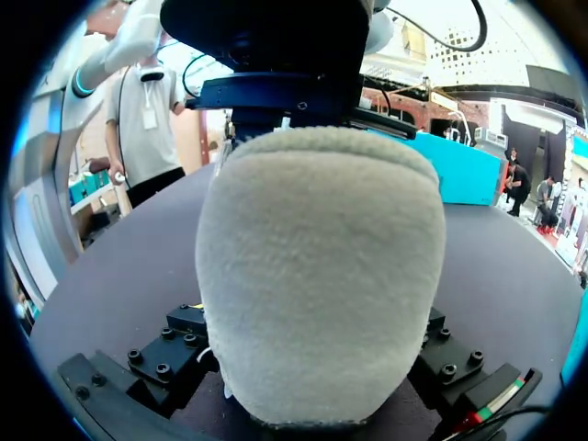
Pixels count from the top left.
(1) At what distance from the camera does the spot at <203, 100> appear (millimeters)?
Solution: 81 mm
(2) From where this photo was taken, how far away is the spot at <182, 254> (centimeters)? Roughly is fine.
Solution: 19 cm
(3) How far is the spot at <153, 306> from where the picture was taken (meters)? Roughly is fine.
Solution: 0.12 m
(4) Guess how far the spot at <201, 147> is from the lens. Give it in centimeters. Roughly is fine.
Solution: 357 cm
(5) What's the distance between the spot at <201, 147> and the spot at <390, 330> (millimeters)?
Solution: 4586 mm
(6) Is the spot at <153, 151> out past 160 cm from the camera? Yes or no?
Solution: No
